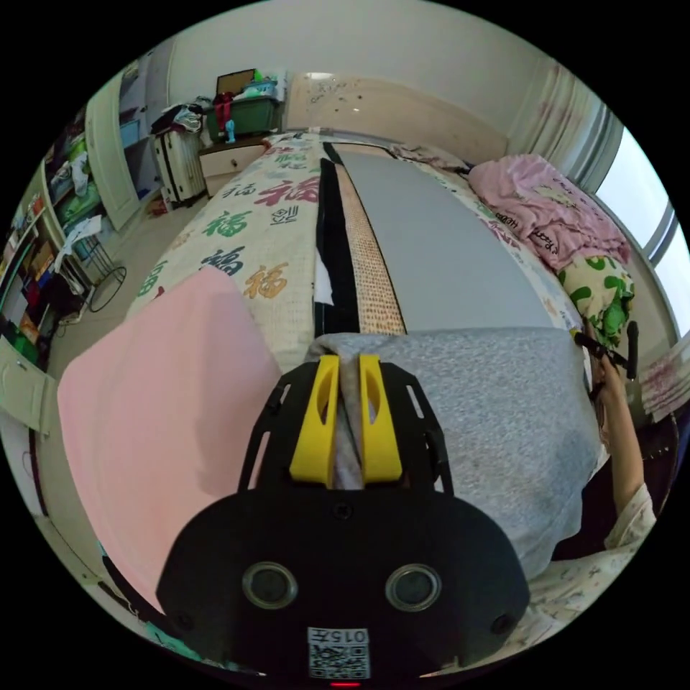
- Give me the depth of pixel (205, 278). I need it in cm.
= 20.0
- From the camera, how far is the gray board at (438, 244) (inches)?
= 15.9
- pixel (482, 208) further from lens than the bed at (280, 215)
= yep
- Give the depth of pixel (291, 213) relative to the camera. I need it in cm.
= 39.3
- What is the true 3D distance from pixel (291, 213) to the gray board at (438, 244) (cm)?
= 34.8
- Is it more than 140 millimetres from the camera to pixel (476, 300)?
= yep
